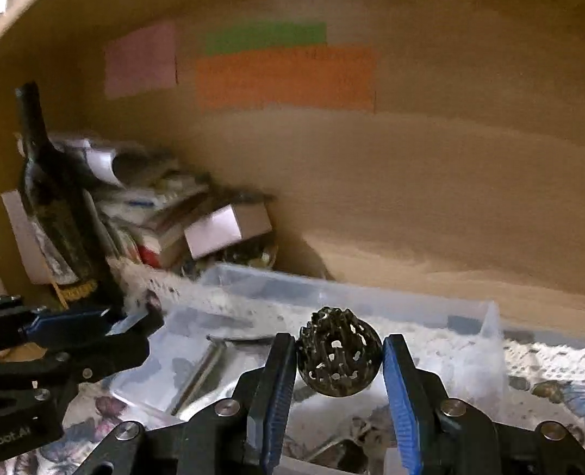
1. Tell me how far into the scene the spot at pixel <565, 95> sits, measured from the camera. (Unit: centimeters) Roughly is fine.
20 cm
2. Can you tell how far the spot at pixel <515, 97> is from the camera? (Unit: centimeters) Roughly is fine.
23 cm
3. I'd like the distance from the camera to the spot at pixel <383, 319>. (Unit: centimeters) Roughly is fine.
30 cm
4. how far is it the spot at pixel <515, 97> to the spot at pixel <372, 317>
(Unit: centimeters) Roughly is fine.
25 cm
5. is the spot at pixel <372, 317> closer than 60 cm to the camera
yes
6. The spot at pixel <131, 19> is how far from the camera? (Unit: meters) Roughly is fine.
0.34 m
